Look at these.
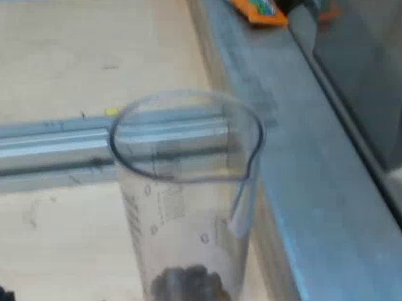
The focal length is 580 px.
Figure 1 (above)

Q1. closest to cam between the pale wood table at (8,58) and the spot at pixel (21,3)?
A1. the pale wood table at (8,58)

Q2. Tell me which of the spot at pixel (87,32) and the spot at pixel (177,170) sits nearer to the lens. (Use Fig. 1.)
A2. the spot at pixel (177,170)

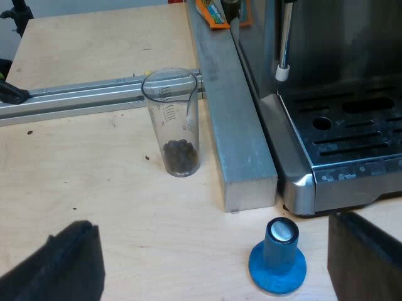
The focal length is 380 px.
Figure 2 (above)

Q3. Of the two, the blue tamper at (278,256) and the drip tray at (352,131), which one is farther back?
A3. the drip tray

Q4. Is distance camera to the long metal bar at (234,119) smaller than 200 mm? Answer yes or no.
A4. no

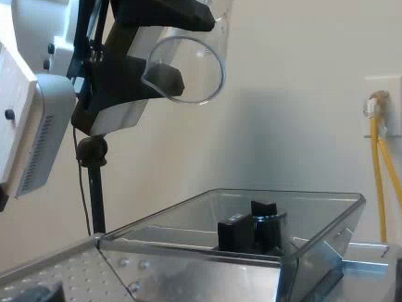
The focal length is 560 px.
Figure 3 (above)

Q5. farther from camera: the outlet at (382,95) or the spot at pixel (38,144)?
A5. the outlet at (382,95)

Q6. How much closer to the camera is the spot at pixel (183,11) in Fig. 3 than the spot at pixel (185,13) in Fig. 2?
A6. 286 mm

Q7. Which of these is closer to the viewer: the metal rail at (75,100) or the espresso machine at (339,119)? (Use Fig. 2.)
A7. the espresso machine

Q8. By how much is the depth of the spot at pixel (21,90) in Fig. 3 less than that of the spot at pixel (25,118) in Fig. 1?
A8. 100 mm

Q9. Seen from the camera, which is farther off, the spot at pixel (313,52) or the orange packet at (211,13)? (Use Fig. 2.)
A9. the orange packet at (211,13)

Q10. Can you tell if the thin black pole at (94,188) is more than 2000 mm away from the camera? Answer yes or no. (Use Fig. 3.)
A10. no

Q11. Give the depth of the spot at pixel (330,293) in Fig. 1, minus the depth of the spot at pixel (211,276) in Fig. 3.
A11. -109 mm

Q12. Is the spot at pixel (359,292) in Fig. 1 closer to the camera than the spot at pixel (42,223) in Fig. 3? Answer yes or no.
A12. yes

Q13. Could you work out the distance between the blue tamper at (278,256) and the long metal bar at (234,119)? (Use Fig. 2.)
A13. 161 mm

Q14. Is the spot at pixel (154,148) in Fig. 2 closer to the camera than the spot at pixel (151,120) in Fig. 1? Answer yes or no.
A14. no

